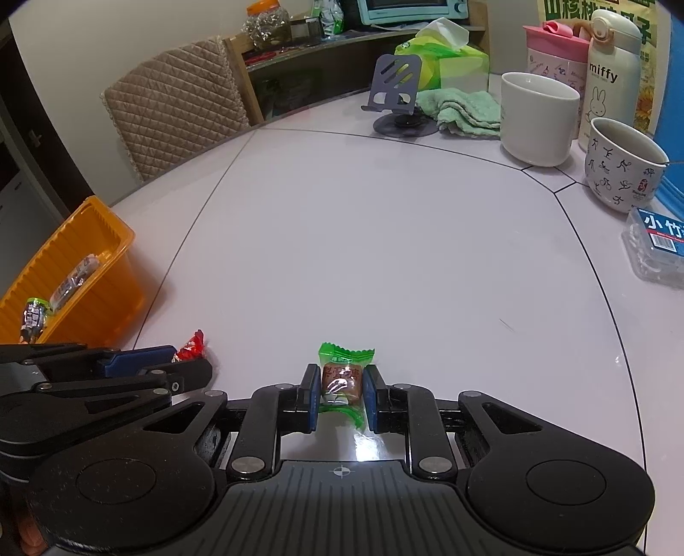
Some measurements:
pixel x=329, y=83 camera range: 1.118 meters
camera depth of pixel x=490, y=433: 0.065 meters
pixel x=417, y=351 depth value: 0.182 meters
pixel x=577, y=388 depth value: 0.143 meters
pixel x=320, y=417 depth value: 0.169 meters
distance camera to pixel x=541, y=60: 0.243 meters
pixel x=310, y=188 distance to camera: 0.305 meters
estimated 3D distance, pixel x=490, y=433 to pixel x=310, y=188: 0.286 meters
